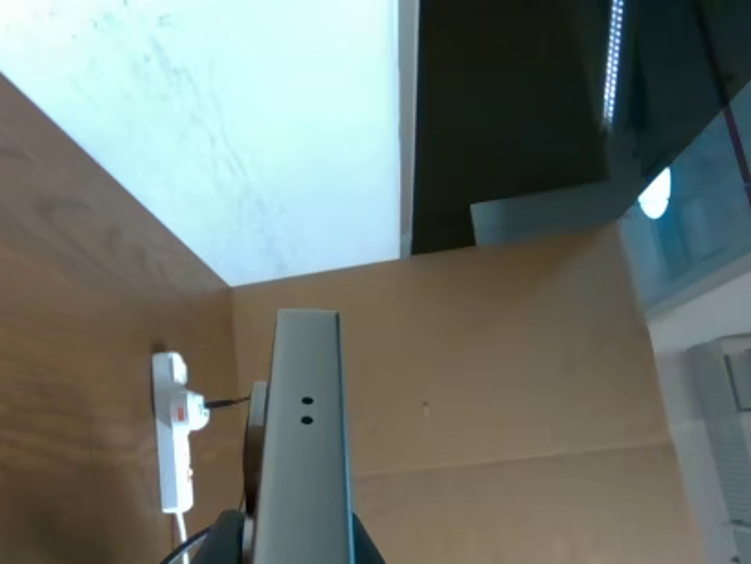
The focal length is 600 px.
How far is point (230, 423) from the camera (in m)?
1.12
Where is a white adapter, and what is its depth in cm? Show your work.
Location: (180, 405)
Edge pixels: (176, 353), (188, 509)
Size in the image = sqrt((188 - 176)^2 + (509 - 353)^2) = 156 px
Physical size ≈ 20.7 cm
Depth = focal length * physical size / size in the image = 600 * 20.7 / 156 = 79.6 cm
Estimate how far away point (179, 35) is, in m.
0.53
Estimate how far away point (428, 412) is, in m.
1.12
